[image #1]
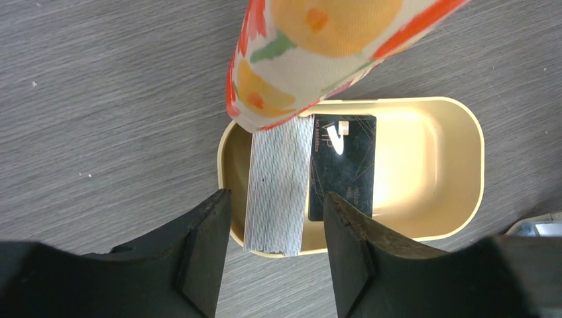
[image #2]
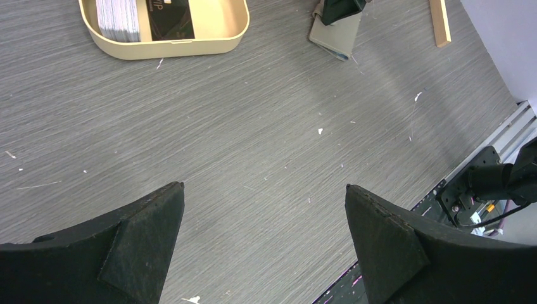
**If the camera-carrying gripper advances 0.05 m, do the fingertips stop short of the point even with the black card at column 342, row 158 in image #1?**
yes

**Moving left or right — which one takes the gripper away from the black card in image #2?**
right

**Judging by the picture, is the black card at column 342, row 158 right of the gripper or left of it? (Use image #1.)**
right

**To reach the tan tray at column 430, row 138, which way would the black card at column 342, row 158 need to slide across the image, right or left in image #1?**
right

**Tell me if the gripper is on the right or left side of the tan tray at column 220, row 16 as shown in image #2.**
right

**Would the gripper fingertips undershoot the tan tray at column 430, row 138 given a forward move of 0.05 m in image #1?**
yes

